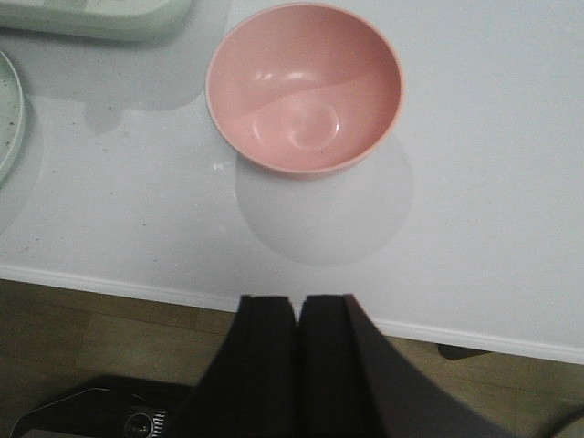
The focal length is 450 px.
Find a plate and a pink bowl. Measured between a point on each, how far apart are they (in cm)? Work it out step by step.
Plate: pixel (11, 88), depth ≈ 36.4 cm
Pink bowl: pixel (305, 78), depth ≈ 36.2 cm
Gap across the image ≈ 23.7 cm
Depth gap = 36.4 - 36.2 = 0.2 cm
Total distance = √(gap across the image² + depth gap²) = √(23.7² + 0.2²) = 23.7 cm
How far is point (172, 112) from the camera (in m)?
0.366
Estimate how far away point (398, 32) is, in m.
0.393
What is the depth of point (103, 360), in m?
1.026
